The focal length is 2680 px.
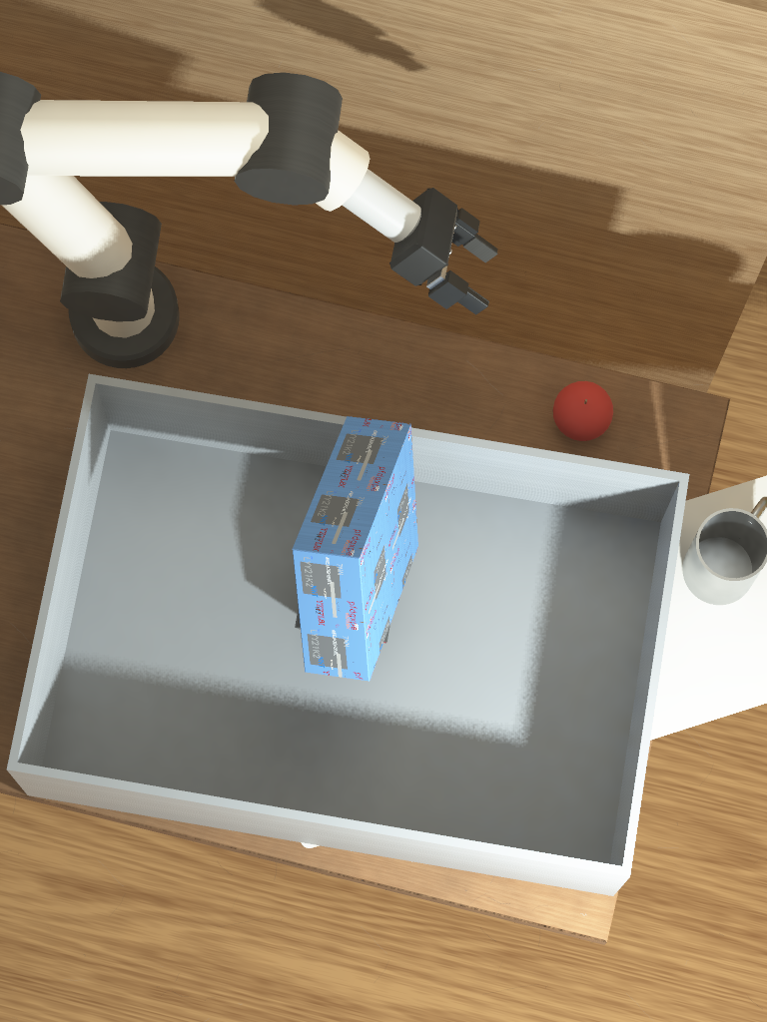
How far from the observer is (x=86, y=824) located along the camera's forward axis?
3352mm

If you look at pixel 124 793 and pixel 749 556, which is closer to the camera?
pixel 124 793

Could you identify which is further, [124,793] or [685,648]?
[685,648]

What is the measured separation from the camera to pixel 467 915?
332.9 centimetres

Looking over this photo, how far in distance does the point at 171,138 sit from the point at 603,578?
2.256ft

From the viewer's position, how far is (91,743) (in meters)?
2.724

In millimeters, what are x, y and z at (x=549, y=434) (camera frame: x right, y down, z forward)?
(175, -80, 2813)

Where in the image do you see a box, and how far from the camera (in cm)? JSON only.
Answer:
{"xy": [357, 548], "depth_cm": 243.7}

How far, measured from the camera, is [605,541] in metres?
2.782

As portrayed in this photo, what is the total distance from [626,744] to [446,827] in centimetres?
20.3

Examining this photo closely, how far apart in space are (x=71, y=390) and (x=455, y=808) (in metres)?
0.597

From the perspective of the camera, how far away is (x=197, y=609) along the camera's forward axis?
2760 mm

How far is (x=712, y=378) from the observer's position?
134.00 inches

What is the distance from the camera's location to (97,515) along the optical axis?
9.131 feet

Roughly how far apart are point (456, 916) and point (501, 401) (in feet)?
2.628

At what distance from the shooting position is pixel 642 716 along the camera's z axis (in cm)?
259.5

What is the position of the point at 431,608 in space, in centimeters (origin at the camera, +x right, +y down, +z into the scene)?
(5.0, 10.0, 276.2)
